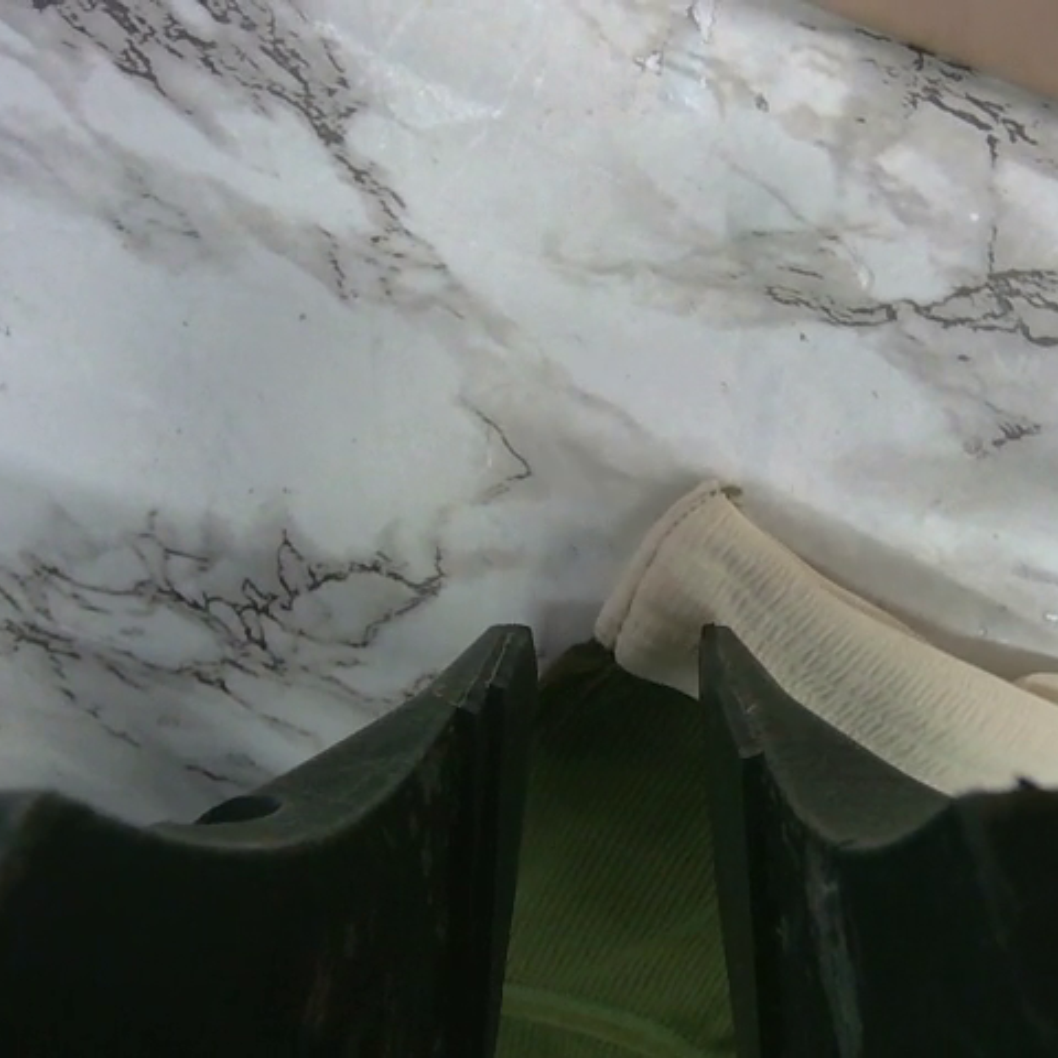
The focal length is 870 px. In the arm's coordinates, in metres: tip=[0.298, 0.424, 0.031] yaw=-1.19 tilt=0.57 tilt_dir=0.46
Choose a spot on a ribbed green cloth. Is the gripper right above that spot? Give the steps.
Ribbed green cloth: pixel (616, 970)
Where the gripper would land: (620, 629)
Gap right in the picture ≈ -0.003 m
Gap up in the picture ≈ -0.081 m
Picture right, in the arm's axes = (cos(yaw), sin(yaw)) = (cos(-1.19), sin(-1.19)) = (0.372, -0.928)
Picture up, in the arm's axes = (-sin(yaw), cos(yaw)) = (0.928, 0.372)
Move = gap right × picture right + gap up × picture up = -0.003 × (0.372, -0.928) + (-0.081) × (0.928, 0.372) = (-0.076, -0.027) m
Goal = tip + move = (0.298, 0.424) + (-0.076, -0.027) = (0.222, 0.397) m
Distance to move = √((-0.076)² + (-0.027)²) = 0.081 m
Lined up (within 0.02 m)? 0.081 ≥ 0.02, so no
